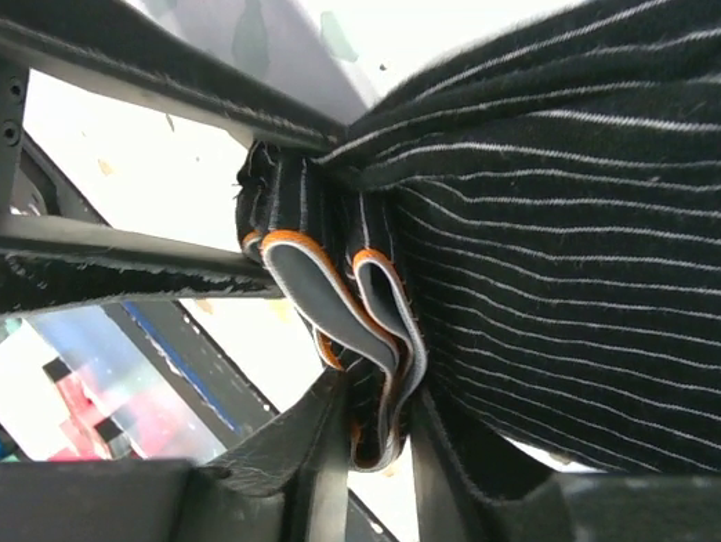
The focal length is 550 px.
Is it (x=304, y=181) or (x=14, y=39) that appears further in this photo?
(x=304, y=181)

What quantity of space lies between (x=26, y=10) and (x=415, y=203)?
68 millimetres

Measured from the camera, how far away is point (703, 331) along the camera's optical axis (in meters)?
0.080

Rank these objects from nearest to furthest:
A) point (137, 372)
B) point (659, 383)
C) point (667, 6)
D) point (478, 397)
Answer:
point (667, 6) → point (659, 383) → point (478, 397) → point (137, 372)

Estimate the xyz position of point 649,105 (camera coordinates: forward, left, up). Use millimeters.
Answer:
(71, -38, 22)

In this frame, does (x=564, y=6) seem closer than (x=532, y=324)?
Yes

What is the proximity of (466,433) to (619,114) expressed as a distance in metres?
0.054

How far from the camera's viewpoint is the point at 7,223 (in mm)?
93

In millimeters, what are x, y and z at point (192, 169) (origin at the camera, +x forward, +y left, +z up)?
(192, 58, 35)

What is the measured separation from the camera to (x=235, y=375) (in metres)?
0.279

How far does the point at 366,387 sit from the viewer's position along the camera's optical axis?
127 mm

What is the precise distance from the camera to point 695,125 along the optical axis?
6.8cm

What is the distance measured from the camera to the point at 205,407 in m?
0.335

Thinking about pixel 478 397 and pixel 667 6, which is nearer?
pixel 667 6

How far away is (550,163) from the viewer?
0.084m

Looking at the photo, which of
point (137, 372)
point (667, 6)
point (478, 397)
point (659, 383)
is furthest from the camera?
point (137, 372)

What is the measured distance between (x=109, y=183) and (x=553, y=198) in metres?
0.225

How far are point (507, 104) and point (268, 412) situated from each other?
224 mm

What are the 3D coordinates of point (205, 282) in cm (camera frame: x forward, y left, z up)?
(11.0, 3.1, -0.2)

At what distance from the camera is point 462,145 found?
93 mm

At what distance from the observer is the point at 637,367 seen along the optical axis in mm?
91

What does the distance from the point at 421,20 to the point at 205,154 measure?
0.332 ft
